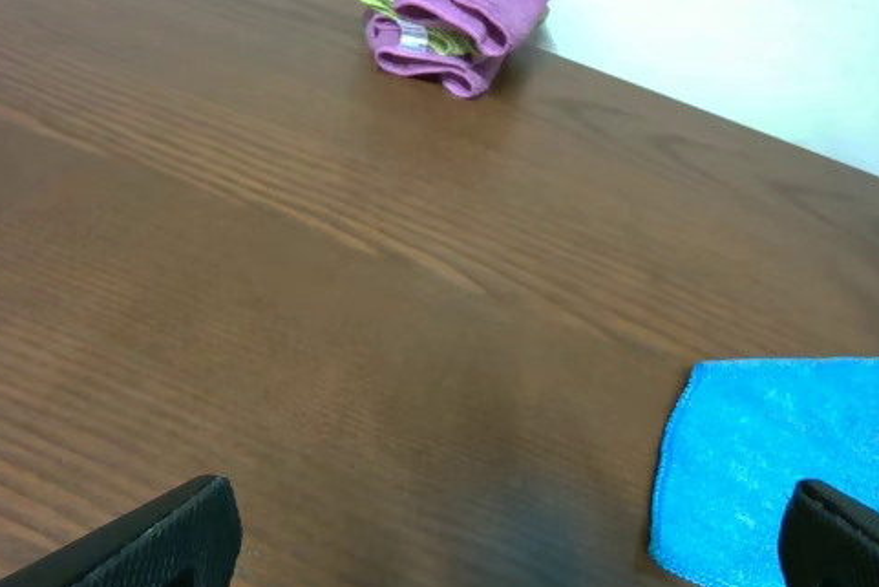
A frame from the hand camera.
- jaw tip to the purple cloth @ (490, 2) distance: 402 millimetres
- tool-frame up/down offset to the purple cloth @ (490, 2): 76 millimetres up
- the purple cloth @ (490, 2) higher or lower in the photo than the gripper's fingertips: higher
